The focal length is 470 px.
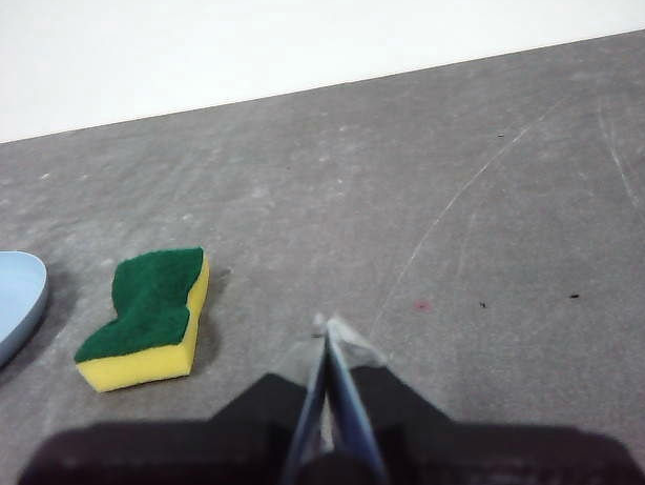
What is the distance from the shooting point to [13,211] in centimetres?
58.9

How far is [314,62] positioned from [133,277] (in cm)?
51.3

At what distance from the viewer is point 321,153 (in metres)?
0.543

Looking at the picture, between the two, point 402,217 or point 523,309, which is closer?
point 523,309

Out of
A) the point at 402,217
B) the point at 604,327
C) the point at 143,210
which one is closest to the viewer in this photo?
the point at 604,327

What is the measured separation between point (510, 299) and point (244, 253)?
215 millimetres

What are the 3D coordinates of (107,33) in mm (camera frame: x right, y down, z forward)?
(-335, -327, 744)

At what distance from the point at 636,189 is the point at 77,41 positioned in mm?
793

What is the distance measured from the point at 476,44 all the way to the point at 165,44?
18.71 inches

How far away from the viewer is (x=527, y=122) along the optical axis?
495 mm

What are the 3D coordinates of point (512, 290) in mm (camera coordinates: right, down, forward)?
(120, 31, 300)

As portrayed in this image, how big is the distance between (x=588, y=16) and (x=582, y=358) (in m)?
0.609

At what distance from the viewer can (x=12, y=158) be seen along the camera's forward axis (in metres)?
0.790

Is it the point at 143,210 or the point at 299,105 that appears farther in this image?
the point at 299,105

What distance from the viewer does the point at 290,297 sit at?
0.341 m

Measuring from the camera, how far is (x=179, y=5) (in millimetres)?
712

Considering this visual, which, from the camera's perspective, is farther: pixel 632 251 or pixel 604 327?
pixel 632 251

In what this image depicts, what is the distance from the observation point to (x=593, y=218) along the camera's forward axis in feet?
1.120

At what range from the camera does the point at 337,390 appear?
0.106 m

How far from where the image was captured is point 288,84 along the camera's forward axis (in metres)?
0.759

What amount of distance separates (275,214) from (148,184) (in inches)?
8.29

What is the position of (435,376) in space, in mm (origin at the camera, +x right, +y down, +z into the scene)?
(62, 73, 259)

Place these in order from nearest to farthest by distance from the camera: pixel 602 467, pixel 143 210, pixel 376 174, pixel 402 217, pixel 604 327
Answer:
pixel 602 467 < pixel 604 327 < pixel 402 217 < pixel 376 174 < pixel 143 210
